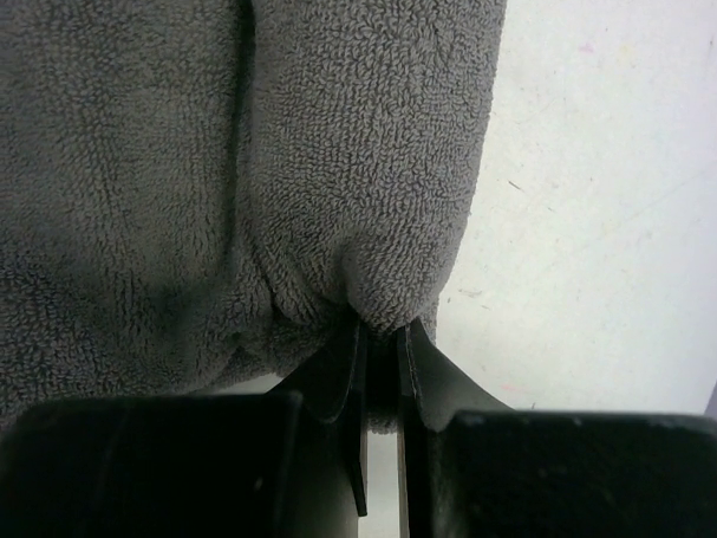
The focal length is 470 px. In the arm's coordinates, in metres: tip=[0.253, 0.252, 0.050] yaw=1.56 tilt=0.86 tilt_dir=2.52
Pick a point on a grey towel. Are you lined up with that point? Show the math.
Grey towel: at (242, 153)
Going straight down, the gripper lands at: (323, 288)
Error right in the picture ≈ -0.038 m
Error up in the picture ≈ 0.052 m
Picture right, in the arm's axes = (cos(yaw), sin(yaw)) = (cos(1.56), sin(1.56)) = (0.011, 1.000)
Picture up, in the arm's axes = (-sin(yaw), cos(yaw)) = (-1.000, 0.011)
Move = error right × picture right + error up × picture up = -0.038 × (0.011, 1.000) + 0.052 × (-1.000, 0.011) = (-0.052, -0.037) m
Goal = tip + move = (0.253, 0.252) + (-0.052, -0.037) = (0.201, 0.215) m
Distance to move = √((-0.052)² + (-0.037)²) = 0.064 m
Lined up (within 0.02 m)? 0.064 ≥ 0.02, so no
